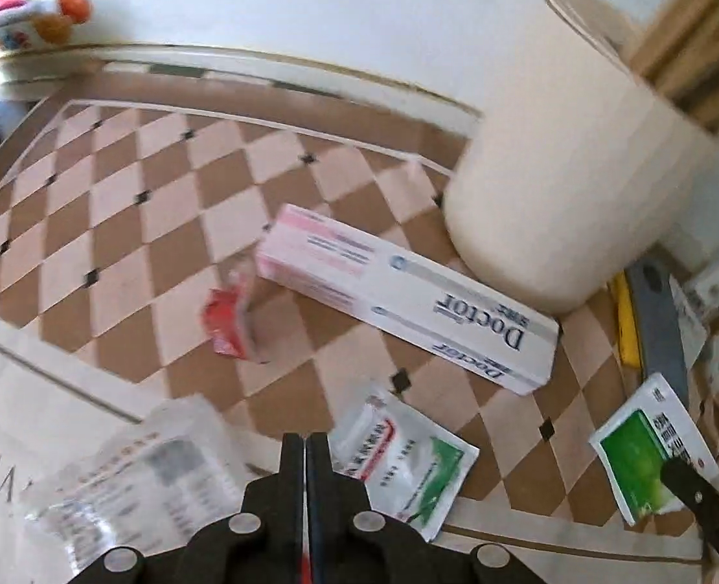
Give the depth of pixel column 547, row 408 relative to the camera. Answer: 26 cm.
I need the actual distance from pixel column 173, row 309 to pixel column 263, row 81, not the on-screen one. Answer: 27 cm.
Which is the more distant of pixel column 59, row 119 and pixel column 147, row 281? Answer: Pixel column 59, row 119.
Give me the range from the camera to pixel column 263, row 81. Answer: 37 cm.
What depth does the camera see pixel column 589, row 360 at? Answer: 28 cm.
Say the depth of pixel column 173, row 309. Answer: 24 cm.
